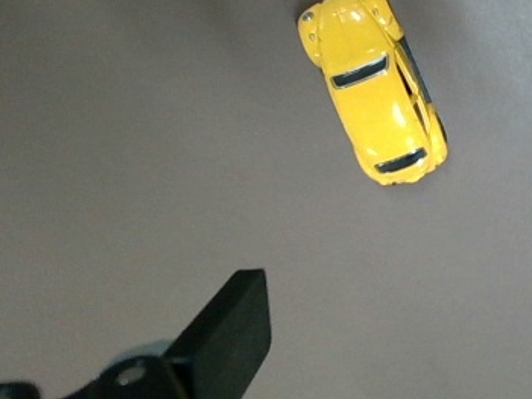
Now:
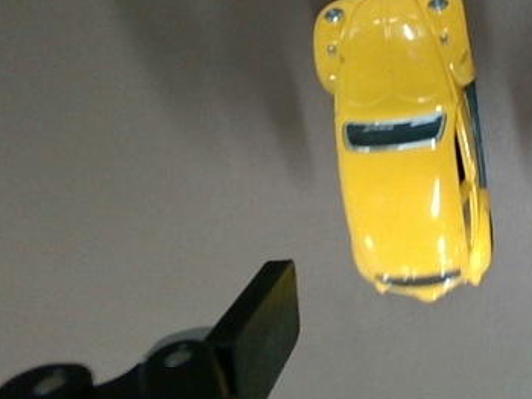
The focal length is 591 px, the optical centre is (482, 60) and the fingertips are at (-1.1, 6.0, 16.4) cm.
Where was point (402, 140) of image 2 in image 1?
[366, 75]
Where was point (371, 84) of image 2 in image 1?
[340, 49]
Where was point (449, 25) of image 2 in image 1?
[376, 3]
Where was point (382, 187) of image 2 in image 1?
[362, 105]
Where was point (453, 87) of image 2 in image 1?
[389, 39]
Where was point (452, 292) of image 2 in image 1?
[428, 175]
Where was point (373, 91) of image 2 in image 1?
[342, 53]
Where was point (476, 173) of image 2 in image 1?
[419, 90]
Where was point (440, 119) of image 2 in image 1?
[385, 58]
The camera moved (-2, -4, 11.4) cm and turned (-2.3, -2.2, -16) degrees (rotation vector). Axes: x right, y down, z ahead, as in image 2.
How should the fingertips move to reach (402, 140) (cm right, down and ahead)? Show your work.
In image 1: (366, 75)
Lens distortion: small
Without the rotation = (366, 75) rotated by (2.3, 2.2, 16) degrees = (393, 22)
Parallax in y = 22 - 140 = -118 px
Pixels from centre = 22 - 60 = -38 px
Depth = (focal length * move down - pixels from centre * move ahead) / parallax = (591 * (-4) - (-38) * 11.4) / (-118) = (-2364 - (-433.2)) / (-118) = -1930.8 / (-118) = 16.4 cm
Right of the camera = (x - centre x) * depth / focal length = (402 - 482) * 16.4 / 591 = -2.2 cm
Down from the camera = (y - centre y) * depth / focal length = (140 - 60) * 16.4 / 591 = 2.2 cm
From the fingertips = (right, down, depth) - fingertips = (-2.2, 2.2, 16.4) - (-1.1, 6.0, 16.4) = (-1.1, -3.8, 0.0) cm
Would the fingertips close on that exact spot? no
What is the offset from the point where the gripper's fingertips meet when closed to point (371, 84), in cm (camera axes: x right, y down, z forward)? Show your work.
In image 1: (340, 49)
Lens distortion: small
Without the rotation = (340, 49) rotated by (2.3, 2.2, 16) degrees = (375, -10)
Parallax in y = -10 - 84 = -94 px
Pixels from centre = -10 - 60 = -70 px
Depth = (focal length * move down - pixels from centre * move ahead) / parallax = (591 * (-4) - (-70) * 11.4) / (-94) = (-2364 - (-798)) / (-94) = -1566 / (-94) = 16.7 cm
Right of the camera = (x - centre x) * depth / focal length = (371 - 482) * 16.7 / 591 = -3.1 cm
Down from the camera = (y - centre y) * depth / focal length = (84 - 60) * 16.7 / 591 = 0.7 cm
From the fingertips = (right, down, depth) - fingertips = (-3.1, 0.7, 16.7) - (-1.1, 6.0, 16.4) = (-2.0, -5.3, 0.3) cm
Would the fingertips close on that exact spot? no
